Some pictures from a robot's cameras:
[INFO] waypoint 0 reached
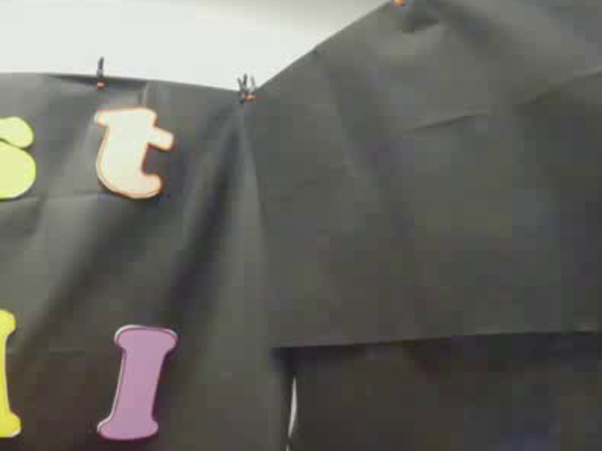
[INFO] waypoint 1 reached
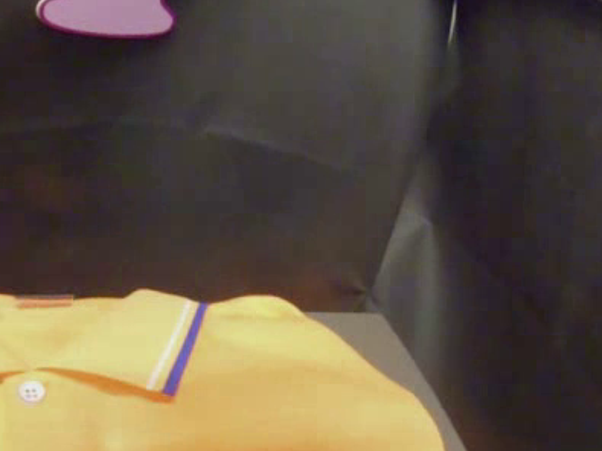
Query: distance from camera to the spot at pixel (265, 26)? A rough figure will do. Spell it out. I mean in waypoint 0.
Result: one hundred sixty-nine centimetres
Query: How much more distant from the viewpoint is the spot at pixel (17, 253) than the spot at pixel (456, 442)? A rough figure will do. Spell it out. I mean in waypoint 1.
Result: thirty-three centimetres
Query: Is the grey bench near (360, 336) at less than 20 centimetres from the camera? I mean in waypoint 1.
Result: nope
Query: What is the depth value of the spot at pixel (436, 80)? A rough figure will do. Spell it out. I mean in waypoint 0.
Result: eighty-five centimetres
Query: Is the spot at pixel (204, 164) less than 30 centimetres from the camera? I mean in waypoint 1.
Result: nope
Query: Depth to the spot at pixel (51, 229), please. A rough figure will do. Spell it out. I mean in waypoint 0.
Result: ninety-nine centimetres
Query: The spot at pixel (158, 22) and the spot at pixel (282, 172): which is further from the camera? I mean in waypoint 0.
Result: the spot at pixel (158, 22)
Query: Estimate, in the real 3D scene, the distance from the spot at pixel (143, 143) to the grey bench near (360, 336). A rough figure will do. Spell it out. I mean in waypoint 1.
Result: forty centimetres
